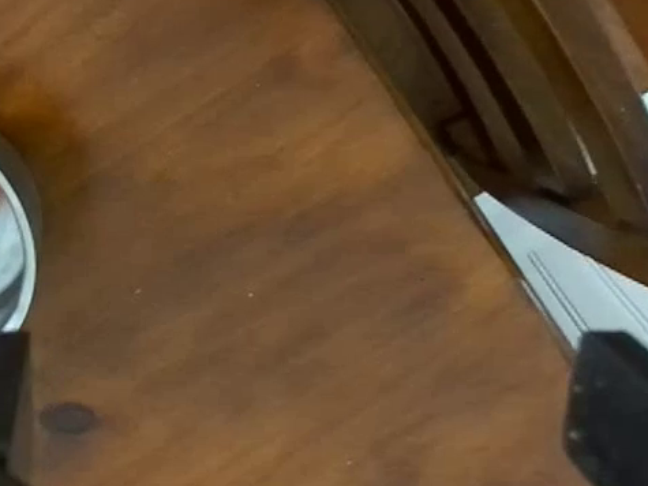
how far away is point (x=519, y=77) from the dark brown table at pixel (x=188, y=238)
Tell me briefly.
About 7.9 in.

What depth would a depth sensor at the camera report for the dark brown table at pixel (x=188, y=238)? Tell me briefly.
22.8 in, roughly.

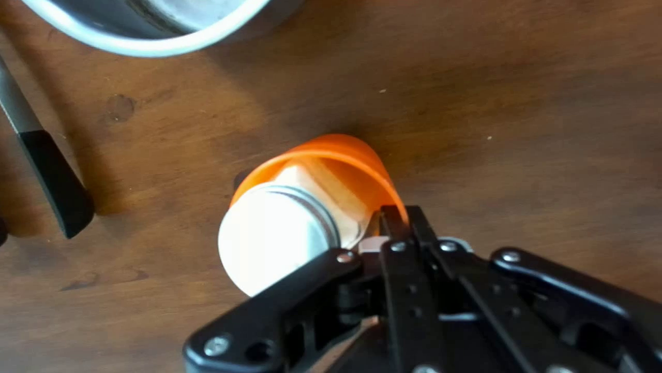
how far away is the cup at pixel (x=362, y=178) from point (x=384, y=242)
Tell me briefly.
About 1.7 in.

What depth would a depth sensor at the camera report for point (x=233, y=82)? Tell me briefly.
9.2 in, roughly.

